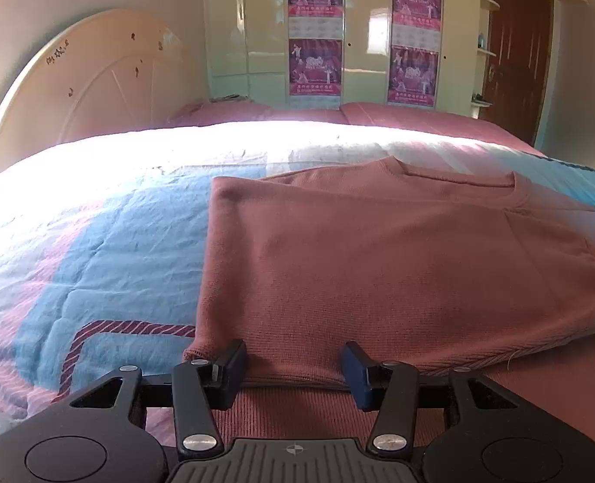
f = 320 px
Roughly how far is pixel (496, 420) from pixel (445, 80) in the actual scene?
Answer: 109.6 inches
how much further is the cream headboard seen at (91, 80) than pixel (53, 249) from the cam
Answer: 22.9 inches
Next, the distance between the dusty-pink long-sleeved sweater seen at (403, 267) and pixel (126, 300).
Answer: 6.7 inches
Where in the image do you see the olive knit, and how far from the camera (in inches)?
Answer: no olive knit visible
